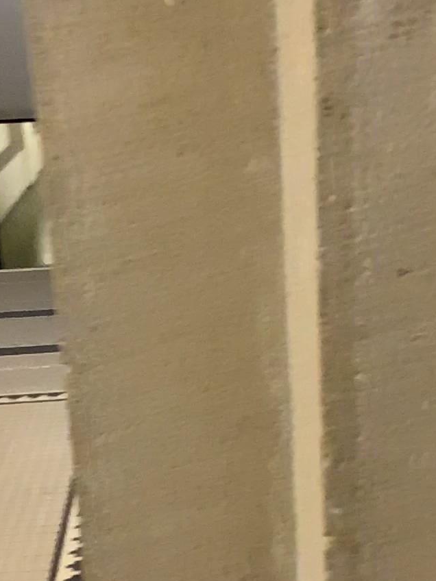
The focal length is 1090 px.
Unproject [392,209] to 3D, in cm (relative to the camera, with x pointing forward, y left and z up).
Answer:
(66, -11, 5)

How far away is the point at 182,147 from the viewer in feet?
2.71

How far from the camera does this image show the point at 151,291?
856 millimetres

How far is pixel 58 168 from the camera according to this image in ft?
2.71

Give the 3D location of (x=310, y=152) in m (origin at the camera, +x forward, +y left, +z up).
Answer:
(0.71, -0.06, 0.09)

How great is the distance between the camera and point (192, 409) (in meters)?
0.89

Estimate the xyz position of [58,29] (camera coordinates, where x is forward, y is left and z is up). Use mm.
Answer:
(795, 116, 190)

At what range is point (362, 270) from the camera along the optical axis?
0.68 m

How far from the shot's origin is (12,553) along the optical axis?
3137mm

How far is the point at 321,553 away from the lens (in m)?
0.82

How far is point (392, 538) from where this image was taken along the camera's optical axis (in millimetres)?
726

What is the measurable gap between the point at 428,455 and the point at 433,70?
246 millimetres

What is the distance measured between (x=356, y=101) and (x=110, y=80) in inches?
9.1

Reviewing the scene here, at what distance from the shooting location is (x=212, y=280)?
0.86 metres
